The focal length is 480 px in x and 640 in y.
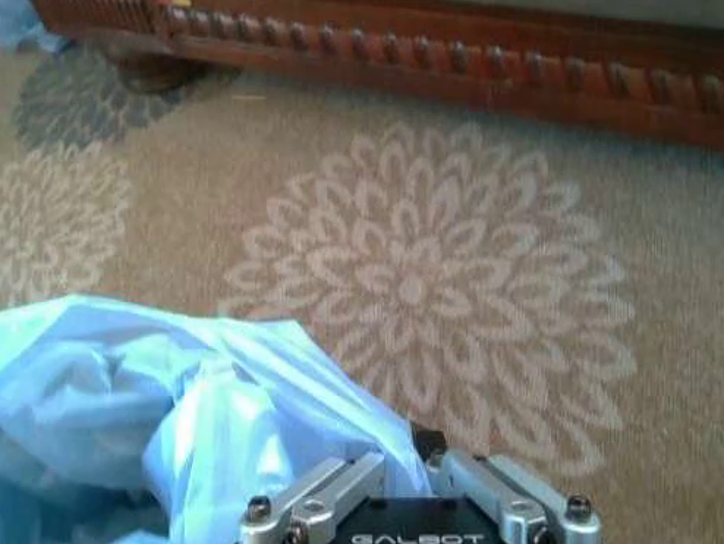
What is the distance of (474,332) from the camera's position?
490mm

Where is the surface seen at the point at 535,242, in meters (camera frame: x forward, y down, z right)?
(0.535, -0.025, 0.197)

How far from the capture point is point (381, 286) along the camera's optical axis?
1.767ft

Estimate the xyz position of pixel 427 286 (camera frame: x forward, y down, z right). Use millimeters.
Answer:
(529, 12, 73)

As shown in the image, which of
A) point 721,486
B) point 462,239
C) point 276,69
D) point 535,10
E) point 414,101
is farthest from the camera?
point 414,101

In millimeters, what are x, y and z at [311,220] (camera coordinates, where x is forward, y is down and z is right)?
(607, -48, -63)

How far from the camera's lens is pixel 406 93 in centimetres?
57.6

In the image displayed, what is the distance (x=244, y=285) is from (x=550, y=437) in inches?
14.05

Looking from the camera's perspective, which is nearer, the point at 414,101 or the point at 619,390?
the point at 619,390

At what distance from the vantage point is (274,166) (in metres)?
0.67

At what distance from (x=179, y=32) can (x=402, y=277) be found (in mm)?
407

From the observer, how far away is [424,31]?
51.8 centimetres

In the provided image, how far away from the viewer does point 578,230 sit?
53.3cm

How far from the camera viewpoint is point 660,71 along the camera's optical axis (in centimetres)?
43.8

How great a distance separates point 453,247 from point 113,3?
54.3 cm

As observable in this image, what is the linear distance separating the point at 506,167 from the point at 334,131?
0.24 metres

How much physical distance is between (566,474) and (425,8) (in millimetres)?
374

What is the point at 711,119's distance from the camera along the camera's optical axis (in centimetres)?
43.9

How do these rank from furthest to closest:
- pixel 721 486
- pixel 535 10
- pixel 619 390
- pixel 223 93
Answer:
1. pixel 223 93
2. pixel 535 10
3. pixel 619 390
4. pixel 721 486

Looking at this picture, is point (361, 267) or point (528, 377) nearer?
point (528, 377)

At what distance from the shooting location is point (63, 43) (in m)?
0.94

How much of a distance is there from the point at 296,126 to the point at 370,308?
0.28 meters

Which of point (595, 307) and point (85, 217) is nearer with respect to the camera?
point (595, 307)
